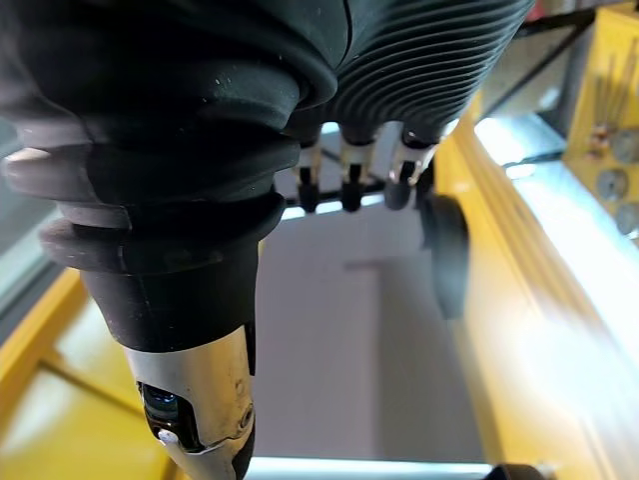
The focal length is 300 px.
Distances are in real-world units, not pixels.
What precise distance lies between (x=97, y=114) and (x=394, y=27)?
66mm

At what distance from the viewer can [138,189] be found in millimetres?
50

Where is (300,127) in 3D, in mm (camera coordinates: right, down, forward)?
(-5, -47, 116)

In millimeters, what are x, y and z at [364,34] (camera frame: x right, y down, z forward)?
(12, -49, 69)

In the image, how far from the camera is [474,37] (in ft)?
0.262

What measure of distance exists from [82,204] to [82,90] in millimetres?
19

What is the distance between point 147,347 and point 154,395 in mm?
15

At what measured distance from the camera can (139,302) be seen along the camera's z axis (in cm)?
6.2

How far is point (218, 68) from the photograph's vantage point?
4.9 cm

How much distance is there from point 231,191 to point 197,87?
0.061 feet

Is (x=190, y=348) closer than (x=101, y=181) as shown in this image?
No

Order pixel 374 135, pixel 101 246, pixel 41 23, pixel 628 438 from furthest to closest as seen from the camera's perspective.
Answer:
pixel 628 438
pixel 374 135
pixel 101 246
pixel 41 23

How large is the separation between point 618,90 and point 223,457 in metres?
1.139

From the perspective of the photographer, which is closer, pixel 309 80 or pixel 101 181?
pixel 101 181

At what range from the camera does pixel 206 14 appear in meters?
0.044

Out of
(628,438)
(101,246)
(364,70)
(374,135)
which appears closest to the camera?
(101,246)

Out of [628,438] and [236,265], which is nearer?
[236,265]

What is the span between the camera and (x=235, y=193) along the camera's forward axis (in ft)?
0.202

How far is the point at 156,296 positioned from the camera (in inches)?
2.42

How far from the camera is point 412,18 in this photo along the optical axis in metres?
0.072

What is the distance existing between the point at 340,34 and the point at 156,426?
10.3 centimetres

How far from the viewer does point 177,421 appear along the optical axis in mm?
75

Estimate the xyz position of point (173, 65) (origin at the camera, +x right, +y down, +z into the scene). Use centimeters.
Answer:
(-2.0, -2.7, 4.5)
